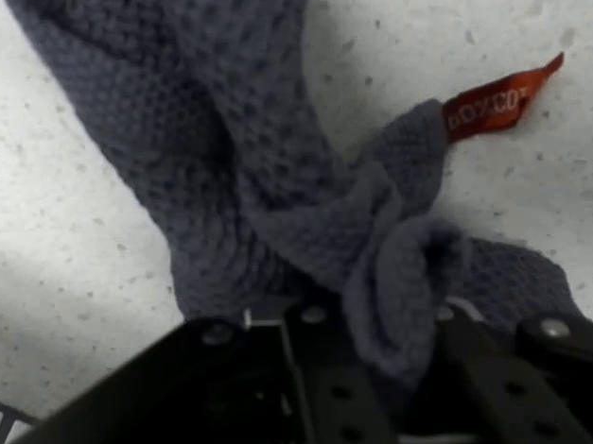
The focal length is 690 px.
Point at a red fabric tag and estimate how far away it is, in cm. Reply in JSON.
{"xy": [490, 104], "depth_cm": 17.5}
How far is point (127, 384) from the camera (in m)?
0.11
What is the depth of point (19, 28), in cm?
18.3
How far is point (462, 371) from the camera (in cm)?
10.2
